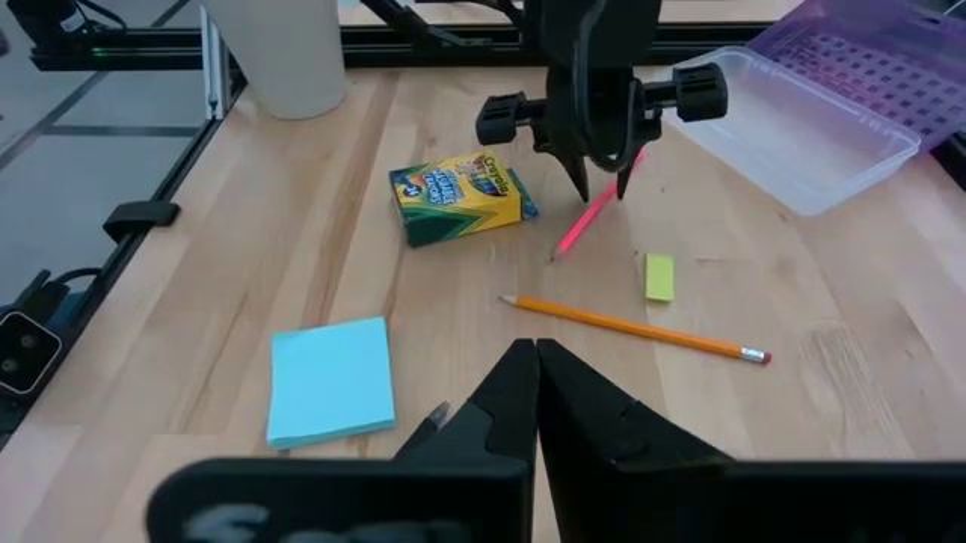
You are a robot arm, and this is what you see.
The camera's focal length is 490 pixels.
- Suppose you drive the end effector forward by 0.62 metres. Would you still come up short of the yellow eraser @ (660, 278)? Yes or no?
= no
